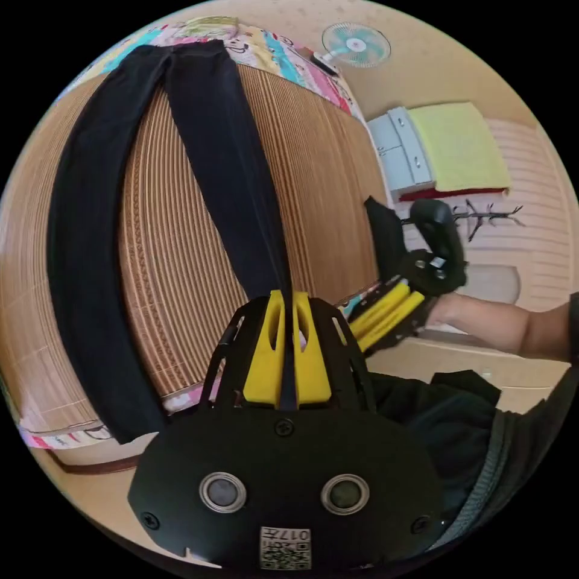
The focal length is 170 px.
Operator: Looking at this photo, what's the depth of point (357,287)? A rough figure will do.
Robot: 43cm.
